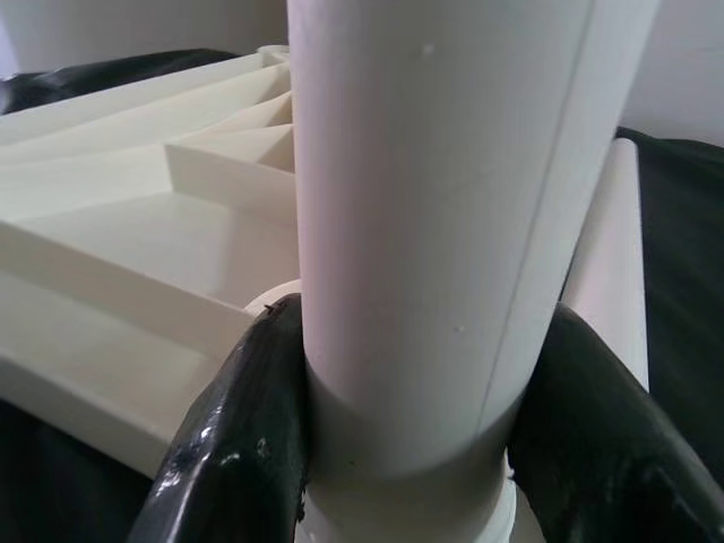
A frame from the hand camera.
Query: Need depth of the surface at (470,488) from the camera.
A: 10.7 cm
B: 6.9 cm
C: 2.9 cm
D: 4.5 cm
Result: B
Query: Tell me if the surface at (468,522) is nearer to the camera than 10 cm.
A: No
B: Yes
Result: B
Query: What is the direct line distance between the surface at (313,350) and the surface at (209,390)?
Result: 1.6 cm.
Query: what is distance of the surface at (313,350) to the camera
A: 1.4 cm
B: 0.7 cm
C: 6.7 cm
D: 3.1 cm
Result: C
